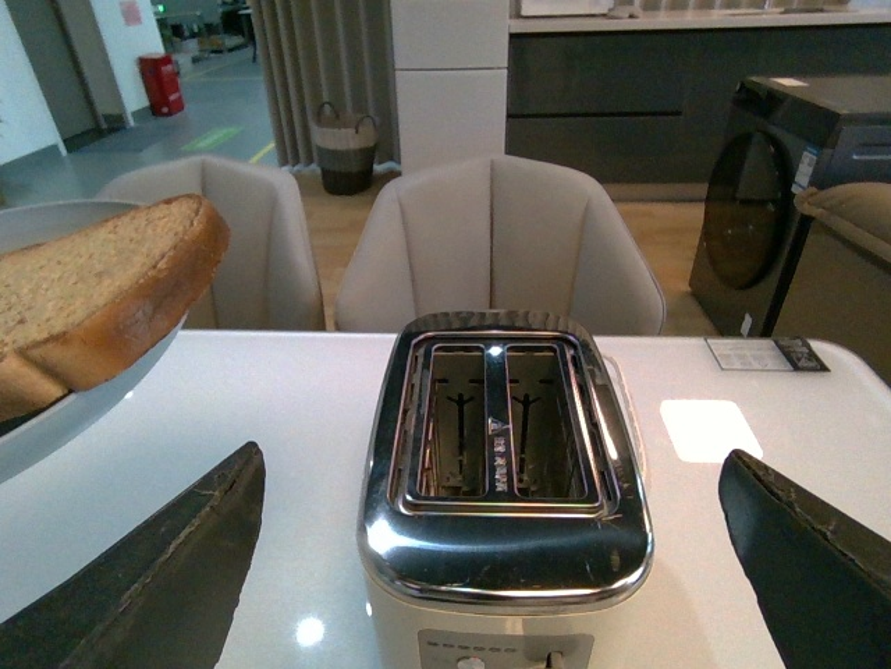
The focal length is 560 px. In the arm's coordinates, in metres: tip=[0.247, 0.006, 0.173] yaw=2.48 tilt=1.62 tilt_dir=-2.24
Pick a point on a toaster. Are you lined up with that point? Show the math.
Toaster: at (501, 460)
Going straight down, the gripper lands: below the picture
Gap right in the picture ≈ 0.019 m
Gap up in the picture ≈ 0.168 m
Picture right, in the arm's axes = (cos(yaw), sin(yaw)) = (cos(2.48), sin(2.48)) = (-0.789, 0.614)
Picture up, in the arm's axes = (-sin(yaw), cos(yaw)) = (-0.614, -0.789)
Move = gap right * picture right + gap up * picture up = 0.019 * (-0.789, 0.614) + 0.168 * (-0.614, -0.789) = (-0.118, -0.121) m
New position = tip + move = (0.247, 0.006) + (-0.118, -0.121) = (0.129, -0.115) m
Distance to move = sqrt((-0.118)^2 + (-0.121)^2) = 0.169 m
Lined up (within 0.02 m)? 0.169 >= 0.02, so no
